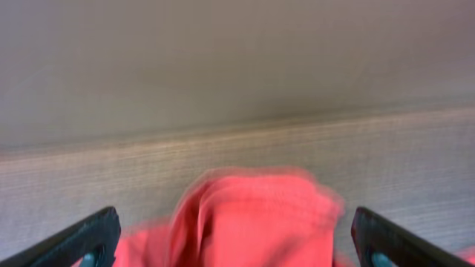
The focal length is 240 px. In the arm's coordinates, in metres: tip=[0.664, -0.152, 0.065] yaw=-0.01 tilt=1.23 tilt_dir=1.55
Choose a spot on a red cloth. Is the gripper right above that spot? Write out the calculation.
Red cloth: at (256, 216)
Where the gripper would land: (232, 263)
Offset right in the image ≈ 0.015 m
Offset up in the image ≈ 0.027 m
Image right, in the arm's axes = (cos(yaw), sin(yaw)) = (cos(-0.01), sin(-0.01)) = (1.000, -0.010)
Image up, in the arm's axes = (-sin(yaw), cos(yaw)) = (0.010, 1.000)
Move = offset right * image right + offset up * image up = 0.015 * (1.000, -0.010) + 0.027 * (0.010, 1.000) = (0.015, 0.027) m
New position = tip + move = (0.664, -0.152) + (0.015, 0.027) = (0.679, -0.125) m
Length of the move = sqrt(0.015^2 + 0.027^2) = 0.031 m
Lined up (within 0.02 m)? 0.031 >= 0.02, so no
